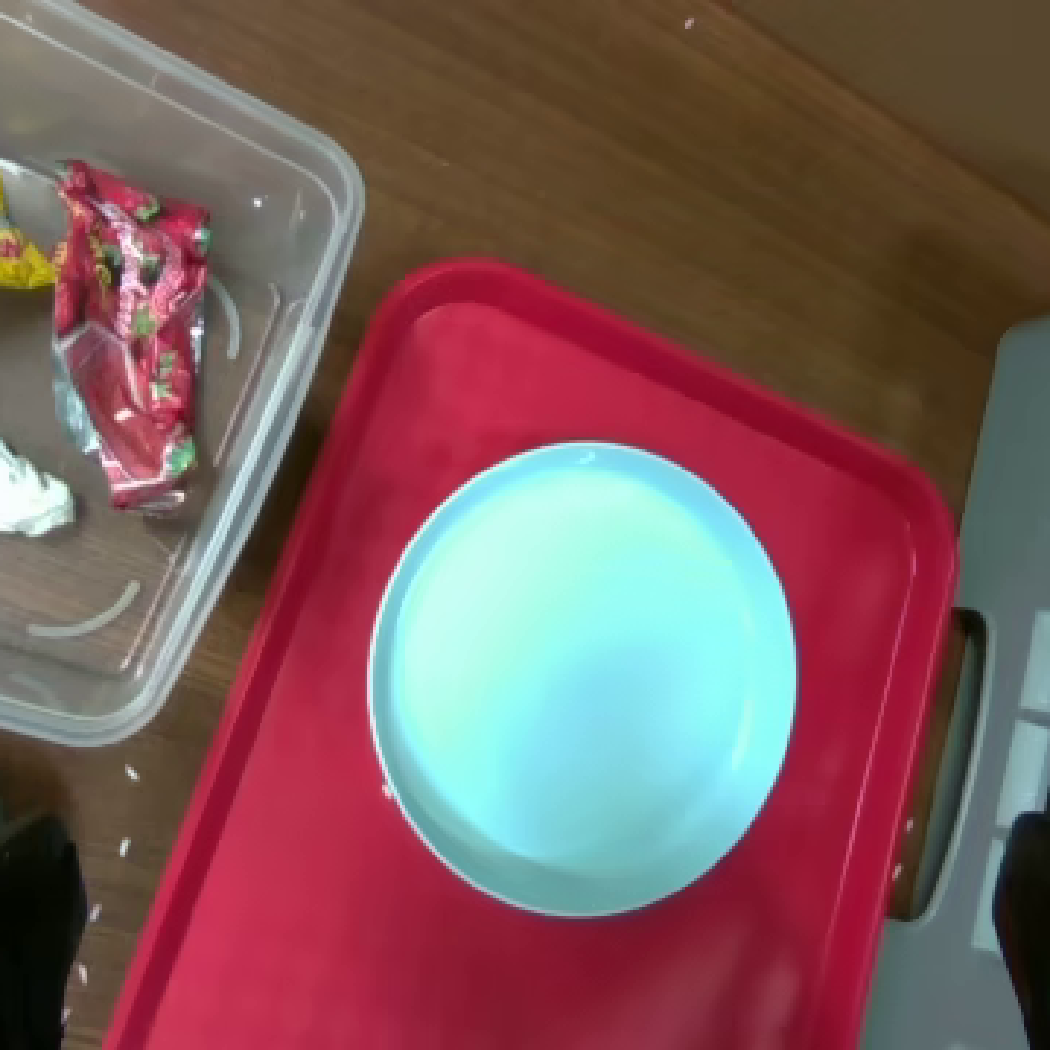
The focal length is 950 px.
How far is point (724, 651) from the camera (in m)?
0.41
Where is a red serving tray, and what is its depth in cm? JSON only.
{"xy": [322, 943], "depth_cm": 34.4}
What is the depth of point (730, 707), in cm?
41.3
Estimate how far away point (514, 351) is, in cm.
39.8
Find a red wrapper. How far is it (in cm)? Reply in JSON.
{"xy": [132, 252], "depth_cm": 32.9}
